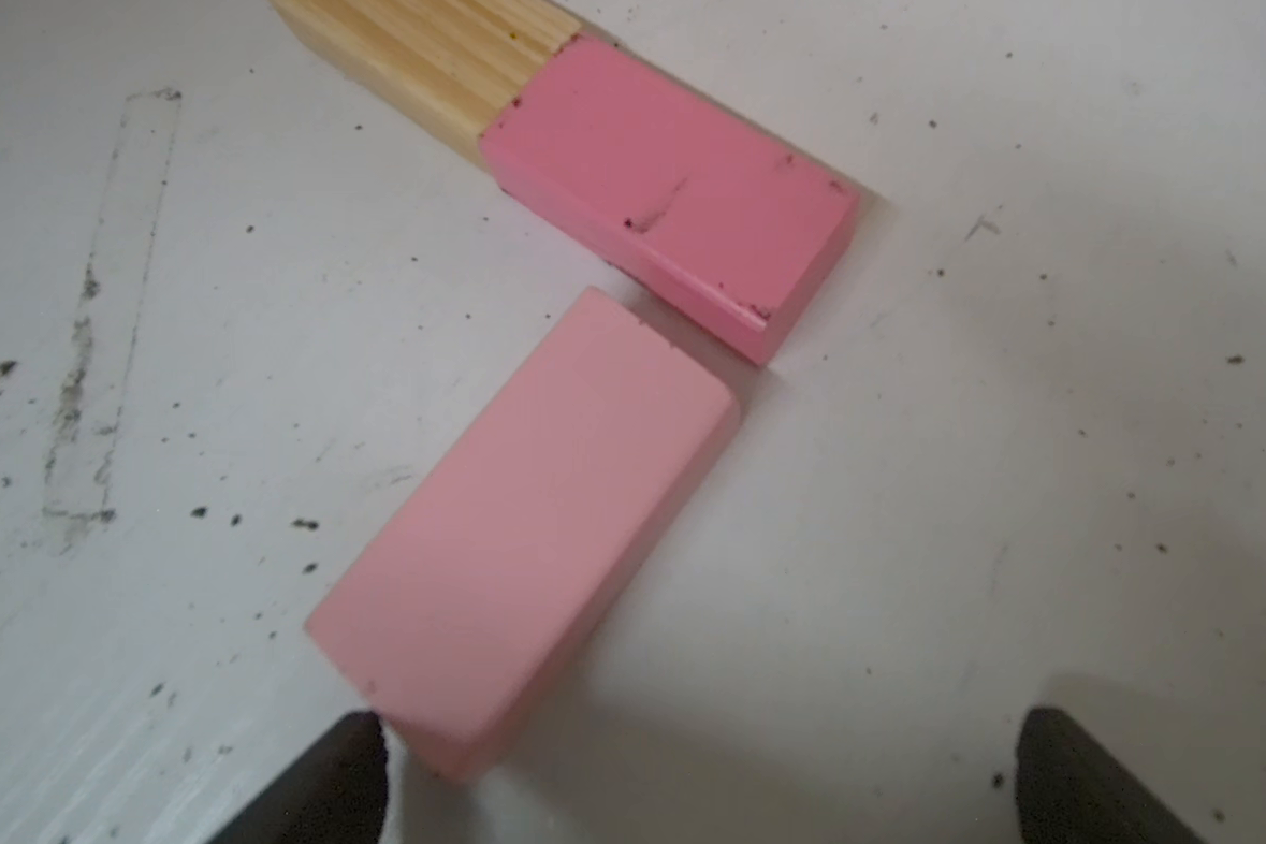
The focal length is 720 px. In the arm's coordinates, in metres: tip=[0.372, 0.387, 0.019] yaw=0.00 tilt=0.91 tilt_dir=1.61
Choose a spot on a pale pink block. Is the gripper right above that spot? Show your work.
Pale pink block: at (527, 519)
Spot straight below the gripper: (700, 756)
Offset right in the image ~ -0.024 m
Offset up in the image ~ 0.028 m
Image right, in the arm's axes = (cos(yaw), sin(yaw)) = (cos(0.00), sin(0.00)) = (1.000, 0.000)
Image up, in the arm's axes = (-sin(yaw), cos(yaw)) = (0.000, 1.000)
Move = offset right * image right + offset up * image up = -0.024 * (1.000, 0.000) + 0.028 * (0.000, 1.000) = (-0.024, 0.028) m
New position = tip + move = (0.372, 0.387) + (-0.024, 0.028) = (0.348, 0.415) m
Length of the move = sqrt((-0.024)**2 + 0.028**2) = 0.037 m
Lined up (within 0.02 m)? 0.037 >= 0.02, so no
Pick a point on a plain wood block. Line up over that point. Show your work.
Plain wood block: at (424, 18)
Spot straight below the gripper: (700, 756)
Offset right in the image ~ -0.052 m
Offset up in the image ~ 0.118 m
Image right, in the arm's axes = (cos(yaw), sin(yaw)) = (cos(0.00), sin(0.00)) = (1.000, 0.000)
Image up, in the arm's axes = (-sin(yaw), cos(yaw)) = (0.000, 1.000)
Move = offset right * image right + offset up * image up = -0.052 * (1.000, 0.000) + 0.118 * (0.000, 1.000) = (-0.052, 0.118) m
New position = tip + move = (0.372, 0.387) + (-0.052, 0.118) = (0.320, 0.505) m
Length of the move = sqrt((-0.052)**2 + 0.118**2) = 0.129 m
Lined up before moving (within 0.02 m)? 0.129 >= 0.02, so no
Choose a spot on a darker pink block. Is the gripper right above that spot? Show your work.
Darker pink block: at (670, 206)
Spot straight below the gripper: (700, 756)
Offset right in the image ~ -0.004 m
Offset up in the image ~ 0.077 m
Image right, in the arm's axes = (cos(yaw), sin(yaw)) = (cos(0.00), sin(0.00)) = (1.000, 0.000)
Image up, in the arm's axes = (-sin(yaw), cos(yaw)) = (0.000, 1.000)
Move = offset right * image right + offset up * image up = -0.004 * (1.000, 0.000) + 0.077 * (0.000, 1.000) = (-0.004, 0.077) m
New position = tip + move = (0.372, 0.387) + (-0.004, 0.077) = (0.368, 0.464) m
Length of the move = sqrt((-0.004)**2 + 0.077**2) = 0.077 m
Lined up (within 0.02 m)? 0.077 >= 0.02, so no
